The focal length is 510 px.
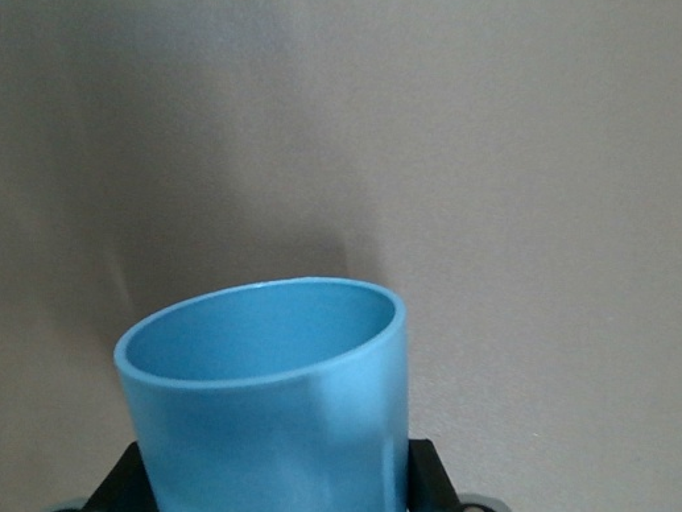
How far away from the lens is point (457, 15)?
0.612 feet

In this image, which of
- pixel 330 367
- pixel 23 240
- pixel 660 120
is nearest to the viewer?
pixel 330 367

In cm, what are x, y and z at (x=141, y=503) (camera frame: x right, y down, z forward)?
(-5.4, 6.7, 13.4)

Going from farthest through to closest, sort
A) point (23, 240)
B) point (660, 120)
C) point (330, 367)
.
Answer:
point (660, 120), point (23, 240), point (330, 367)

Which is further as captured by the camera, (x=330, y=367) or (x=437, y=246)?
(x=437, y=246)

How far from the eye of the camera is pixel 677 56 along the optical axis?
0.643 ft

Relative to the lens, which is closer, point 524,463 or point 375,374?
point 375,374

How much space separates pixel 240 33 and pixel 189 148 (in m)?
0.044

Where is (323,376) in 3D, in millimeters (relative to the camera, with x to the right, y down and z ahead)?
(-4, 26, 107)

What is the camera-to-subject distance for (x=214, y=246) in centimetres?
18.1

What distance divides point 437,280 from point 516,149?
56 mm

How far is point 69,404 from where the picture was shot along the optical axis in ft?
0.585

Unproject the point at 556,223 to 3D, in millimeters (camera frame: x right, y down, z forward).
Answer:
(80, -12, 195)

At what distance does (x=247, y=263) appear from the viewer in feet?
0.600

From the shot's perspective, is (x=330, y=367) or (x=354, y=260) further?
(x=354, y=260)

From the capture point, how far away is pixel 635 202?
19.8cm

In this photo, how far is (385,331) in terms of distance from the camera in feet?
0.405

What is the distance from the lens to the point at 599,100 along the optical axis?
7.63 inches

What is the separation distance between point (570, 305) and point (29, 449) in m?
0.208

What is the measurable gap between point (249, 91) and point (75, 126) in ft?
0.202

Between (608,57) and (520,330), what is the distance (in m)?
0.106

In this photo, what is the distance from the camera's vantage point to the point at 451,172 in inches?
7.45

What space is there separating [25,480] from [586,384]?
214mm
